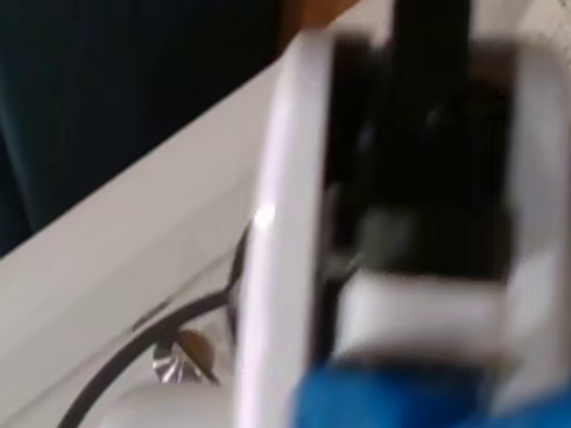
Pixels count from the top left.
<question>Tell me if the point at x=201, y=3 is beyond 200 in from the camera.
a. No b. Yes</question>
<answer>a</answer>
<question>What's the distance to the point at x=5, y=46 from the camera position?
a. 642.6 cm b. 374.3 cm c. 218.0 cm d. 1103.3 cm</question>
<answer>c</answer>
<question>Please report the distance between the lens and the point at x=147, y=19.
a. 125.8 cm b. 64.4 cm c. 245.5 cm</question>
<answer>c</answer>
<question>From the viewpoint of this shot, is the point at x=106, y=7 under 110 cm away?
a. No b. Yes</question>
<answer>a</answer>
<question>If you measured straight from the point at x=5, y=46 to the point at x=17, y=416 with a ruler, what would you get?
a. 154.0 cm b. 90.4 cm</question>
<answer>b</answer>
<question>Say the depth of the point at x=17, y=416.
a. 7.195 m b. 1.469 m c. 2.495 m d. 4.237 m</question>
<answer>b</answer>
